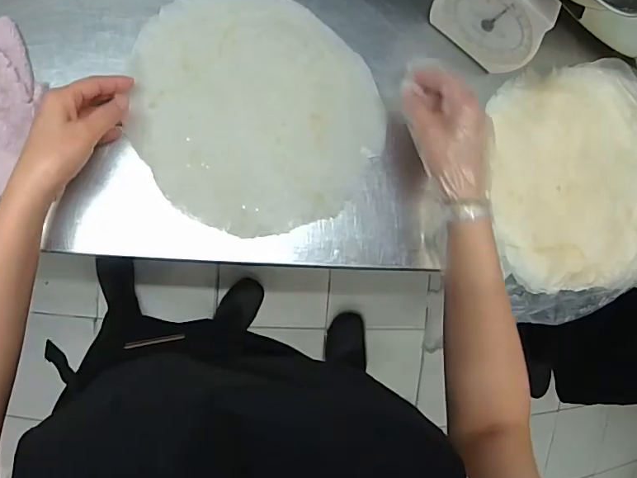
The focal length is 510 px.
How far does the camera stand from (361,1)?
0.494 metres

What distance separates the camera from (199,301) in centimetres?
123.8

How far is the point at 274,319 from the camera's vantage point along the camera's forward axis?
4.093ft

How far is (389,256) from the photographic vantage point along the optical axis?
48.6cm

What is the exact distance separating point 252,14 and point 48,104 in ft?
0.730

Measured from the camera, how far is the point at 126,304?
3.653 feet

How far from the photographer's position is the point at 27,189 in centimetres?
31.8

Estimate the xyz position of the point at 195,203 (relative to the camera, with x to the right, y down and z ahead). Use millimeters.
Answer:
(-109, -32, 441)

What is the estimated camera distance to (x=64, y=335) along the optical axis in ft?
3.851

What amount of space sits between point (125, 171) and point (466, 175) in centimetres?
29.5

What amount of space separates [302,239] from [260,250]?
0.039 metres

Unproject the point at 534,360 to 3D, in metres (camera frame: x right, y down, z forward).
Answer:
(0.664, 0.355, 1.397)

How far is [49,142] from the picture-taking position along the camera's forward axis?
1.087 ft

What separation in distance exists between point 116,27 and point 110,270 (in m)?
0.846

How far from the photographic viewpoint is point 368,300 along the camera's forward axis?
133.7cm

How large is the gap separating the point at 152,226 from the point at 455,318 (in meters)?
0.274

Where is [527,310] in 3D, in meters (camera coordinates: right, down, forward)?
(0.239, 0.079, 0.535)
